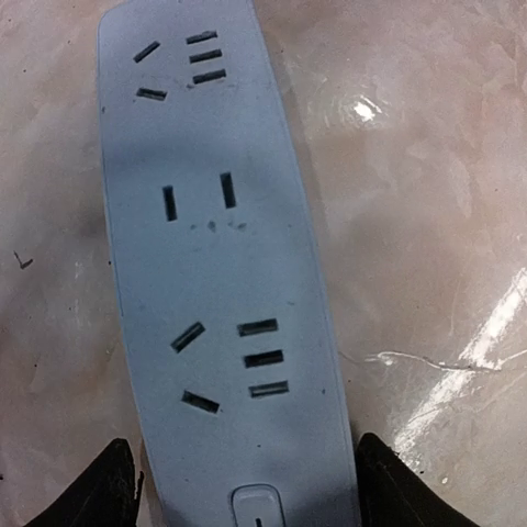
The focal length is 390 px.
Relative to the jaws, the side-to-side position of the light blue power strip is 0.006 m to the left.
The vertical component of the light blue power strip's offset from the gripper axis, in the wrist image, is 0.054 m up.
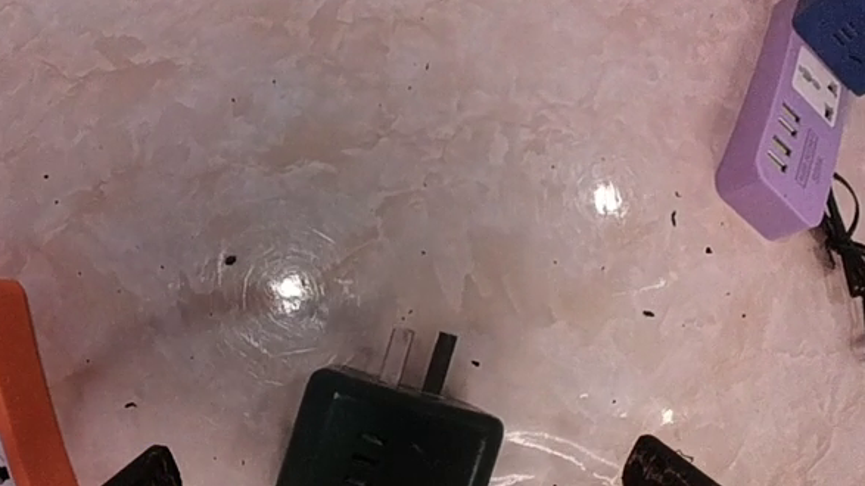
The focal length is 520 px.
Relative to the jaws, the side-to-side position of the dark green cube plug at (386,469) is 0.003 m to the left.
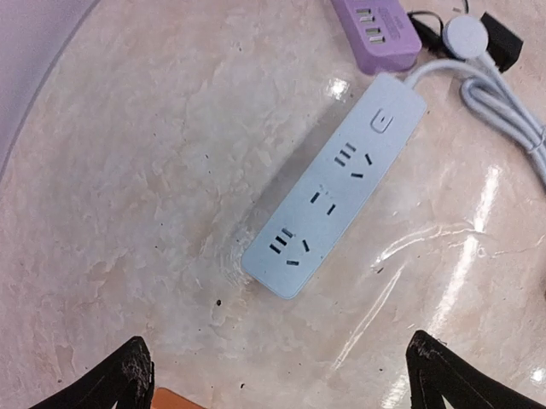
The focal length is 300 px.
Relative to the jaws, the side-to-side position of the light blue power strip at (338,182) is 0.041 m to the right.
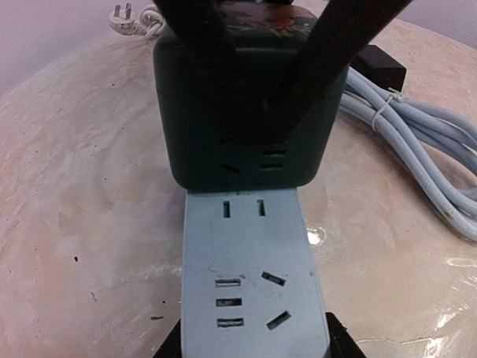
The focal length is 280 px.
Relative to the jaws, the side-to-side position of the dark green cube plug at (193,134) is 0.020 m to the left.
